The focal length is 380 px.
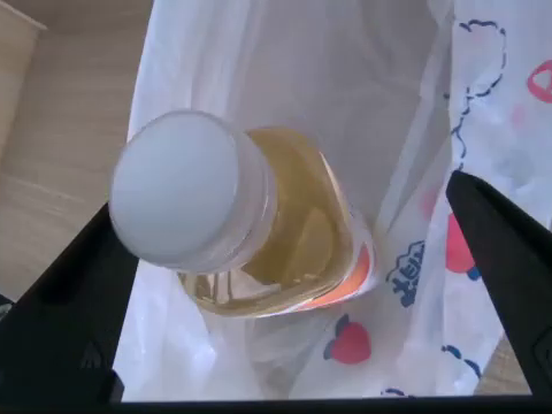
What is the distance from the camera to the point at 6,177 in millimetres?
470

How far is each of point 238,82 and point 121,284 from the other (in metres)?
0.158

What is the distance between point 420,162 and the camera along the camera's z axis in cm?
22.9

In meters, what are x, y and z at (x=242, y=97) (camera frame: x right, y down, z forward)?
(-0.021, -0.067, 0.227)

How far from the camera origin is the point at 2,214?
457mm

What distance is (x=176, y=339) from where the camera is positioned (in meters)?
0.191

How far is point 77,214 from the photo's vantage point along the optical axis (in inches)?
15.17

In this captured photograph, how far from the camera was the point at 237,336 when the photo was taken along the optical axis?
220mm

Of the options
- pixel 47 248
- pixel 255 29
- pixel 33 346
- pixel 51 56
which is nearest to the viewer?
pixel 33 346

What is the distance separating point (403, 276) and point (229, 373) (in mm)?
114

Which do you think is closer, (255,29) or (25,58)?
(255,29)

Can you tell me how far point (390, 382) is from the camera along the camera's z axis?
185 mm

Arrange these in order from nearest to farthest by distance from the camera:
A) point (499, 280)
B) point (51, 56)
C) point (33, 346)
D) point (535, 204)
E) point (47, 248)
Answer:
1. point (33, 346)
2. point (499, 280)
3. point (535, 204)
4. point (47, 248)
5. point (51, 56)

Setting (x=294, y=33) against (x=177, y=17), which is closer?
(x=177, y=17)

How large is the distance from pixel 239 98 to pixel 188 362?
0.152m

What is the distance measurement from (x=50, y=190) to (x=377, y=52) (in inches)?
14.72

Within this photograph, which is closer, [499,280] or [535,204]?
[499,280]

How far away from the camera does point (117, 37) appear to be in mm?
415

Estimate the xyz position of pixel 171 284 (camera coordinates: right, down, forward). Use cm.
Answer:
(-5.4, 4.0, 19.3)

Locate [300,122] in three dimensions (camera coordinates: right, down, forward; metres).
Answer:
(0.017, -0.059, 0.264)

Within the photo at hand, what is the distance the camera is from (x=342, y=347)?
9.00 inches

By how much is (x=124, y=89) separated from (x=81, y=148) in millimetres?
83

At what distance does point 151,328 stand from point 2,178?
41.9 cm
